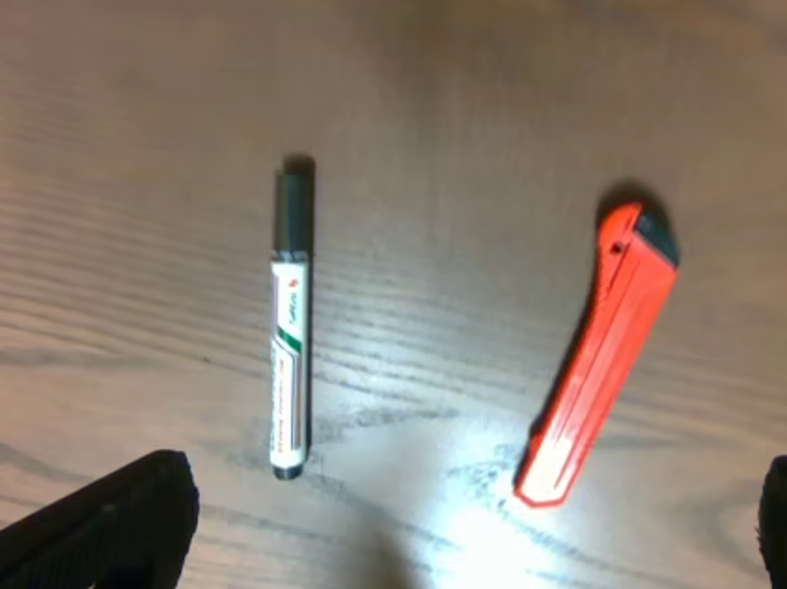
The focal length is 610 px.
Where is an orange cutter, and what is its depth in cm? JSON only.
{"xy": [638, 250], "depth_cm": 25.2}
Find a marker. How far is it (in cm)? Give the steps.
Position in the image: (293, 179)
Edge pixels: (288, 478), (293, 157)
Apparent span = √((293 - 288)² + (478 - 157)²) = 321 px
True span ≈ 14.2 cm
Distance = focal length × true span / apparent span = 610 × 14.2 / 321 = 27.0 cm
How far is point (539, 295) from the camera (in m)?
0.271
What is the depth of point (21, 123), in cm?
25.1
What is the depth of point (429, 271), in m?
0.268
